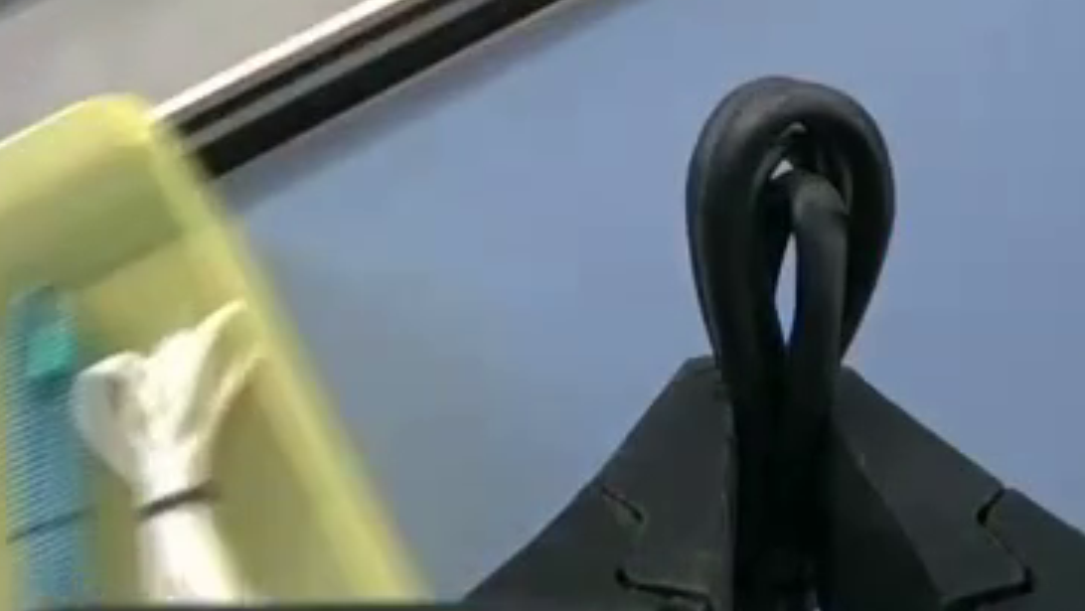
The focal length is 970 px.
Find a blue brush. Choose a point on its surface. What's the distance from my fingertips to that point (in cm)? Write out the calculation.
Where the fingertips would meet: pixel (771, 404), depth ≈ 11.0 cm
Blue brush: pixel (49, 493), depth ≈ 28.9 cm
Ahead = object depth - fingertip depth = 28.9 - 11.0 = 17.9 cm
Right of the fingertips ≈ -20.2 cm
Down from the fingertips ≈ 5.9 cm
Straight-line distance = √(ahead² + right² + down²) = √(17.9² + (-20.2)² + 5.9²) = 27.6 cm
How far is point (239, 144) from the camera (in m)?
0.352
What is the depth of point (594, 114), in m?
0.364
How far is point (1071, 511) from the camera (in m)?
0.300
